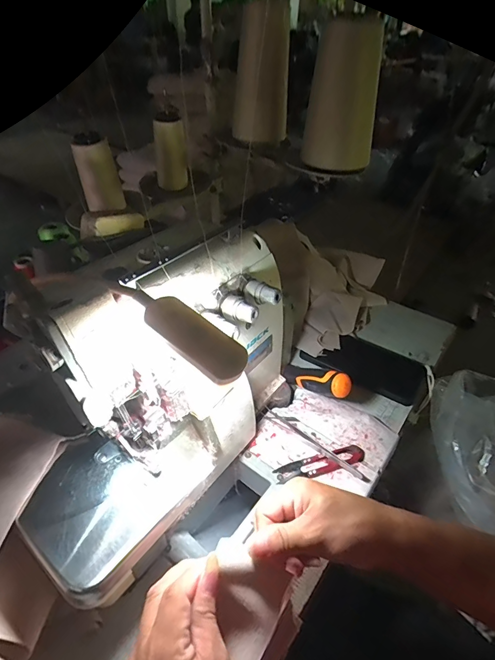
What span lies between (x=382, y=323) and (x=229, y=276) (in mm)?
361

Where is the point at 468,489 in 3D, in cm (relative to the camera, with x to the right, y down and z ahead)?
(22.9, 16.6, 38.7)

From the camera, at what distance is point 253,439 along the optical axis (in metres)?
0.446

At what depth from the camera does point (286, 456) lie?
1.410 feet

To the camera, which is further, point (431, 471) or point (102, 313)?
point (431, 471)

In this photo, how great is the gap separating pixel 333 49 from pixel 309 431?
1.521 ft

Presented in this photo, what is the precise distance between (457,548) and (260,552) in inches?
5.53

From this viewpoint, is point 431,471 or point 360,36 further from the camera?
point 431,471

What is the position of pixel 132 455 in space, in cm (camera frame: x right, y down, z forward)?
(-9.5, 10.4, 30.8)

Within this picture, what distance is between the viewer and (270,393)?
1.599 feet

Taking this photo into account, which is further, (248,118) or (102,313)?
(248,118)

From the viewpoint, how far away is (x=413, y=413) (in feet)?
1.595

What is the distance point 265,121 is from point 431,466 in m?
0.574

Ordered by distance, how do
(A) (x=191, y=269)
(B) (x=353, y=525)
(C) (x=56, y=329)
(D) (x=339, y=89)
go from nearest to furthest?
(C) (x=56, y=329)
(B) (x=353, y=525)
(A) (x=191, y=269)
(D) (x=339, y=89)

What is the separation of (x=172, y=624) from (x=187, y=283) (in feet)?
0.780

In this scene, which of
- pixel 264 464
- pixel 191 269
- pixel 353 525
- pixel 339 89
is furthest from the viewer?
pixel 339 89

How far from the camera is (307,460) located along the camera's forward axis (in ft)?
1.410

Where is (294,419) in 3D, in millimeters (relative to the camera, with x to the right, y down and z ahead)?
(59, 112, 468)

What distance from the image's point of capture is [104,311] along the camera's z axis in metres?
0.264

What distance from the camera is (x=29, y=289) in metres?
0.257

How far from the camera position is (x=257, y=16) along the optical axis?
0.482 meters

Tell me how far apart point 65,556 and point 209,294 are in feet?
0.739

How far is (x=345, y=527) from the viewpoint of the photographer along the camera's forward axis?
10.52 inches
